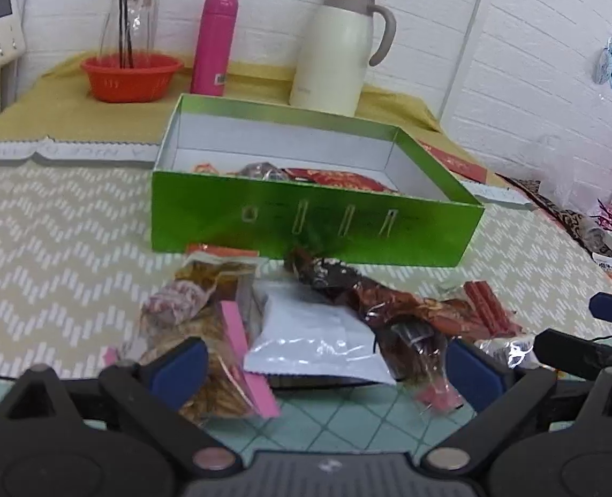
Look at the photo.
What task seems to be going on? Sorting packaged items into a box
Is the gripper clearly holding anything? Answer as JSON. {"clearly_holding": null, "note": "packets lie between or just beyond the jaws, but a grip isn't clear"}
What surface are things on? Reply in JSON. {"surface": "table with a patterned covering"}
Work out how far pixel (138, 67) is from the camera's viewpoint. That's 22.8 in.
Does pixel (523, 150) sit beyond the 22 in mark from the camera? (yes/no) yes
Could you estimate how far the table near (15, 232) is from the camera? Its depth is about 10.4 in.
